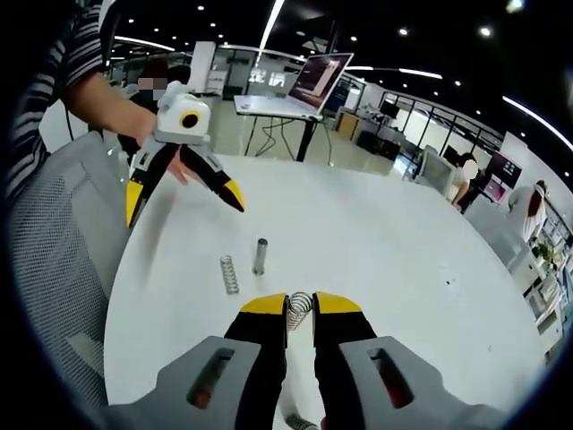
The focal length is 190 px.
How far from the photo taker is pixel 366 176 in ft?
2.17

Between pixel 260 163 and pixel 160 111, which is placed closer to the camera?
pixel 160 111

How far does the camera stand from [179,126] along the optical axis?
19.3 centimetres

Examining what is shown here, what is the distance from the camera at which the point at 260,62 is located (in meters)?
3.75

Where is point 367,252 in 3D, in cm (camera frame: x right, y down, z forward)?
(13.4, 7.2, 32.4)

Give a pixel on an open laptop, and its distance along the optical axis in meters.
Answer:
(315, 80), 0.564 meters

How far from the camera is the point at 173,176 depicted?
1.213 feet

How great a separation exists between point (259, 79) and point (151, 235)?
16.996 feet

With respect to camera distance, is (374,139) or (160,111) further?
(374,139)

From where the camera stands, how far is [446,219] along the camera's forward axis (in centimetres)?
57.9

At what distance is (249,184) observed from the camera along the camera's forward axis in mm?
413

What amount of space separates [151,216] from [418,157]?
5363 millimetres

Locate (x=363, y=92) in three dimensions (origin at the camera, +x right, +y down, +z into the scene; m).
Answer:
(2.058, -3.588, 4.593)

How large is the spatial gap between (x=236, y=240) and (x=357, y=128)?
188.99 inches

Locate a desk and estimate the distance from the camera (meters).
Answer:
[269, 109], 0.498 meters

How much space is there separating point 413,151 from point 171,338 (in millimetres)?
5569

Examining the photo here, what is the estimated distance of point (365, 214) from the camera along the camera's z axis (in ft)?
1.42

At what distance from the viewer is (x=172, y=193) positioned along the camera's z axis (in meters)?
0.32

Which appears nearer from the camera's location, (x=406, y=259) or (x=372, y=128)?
(x=406, y=259)
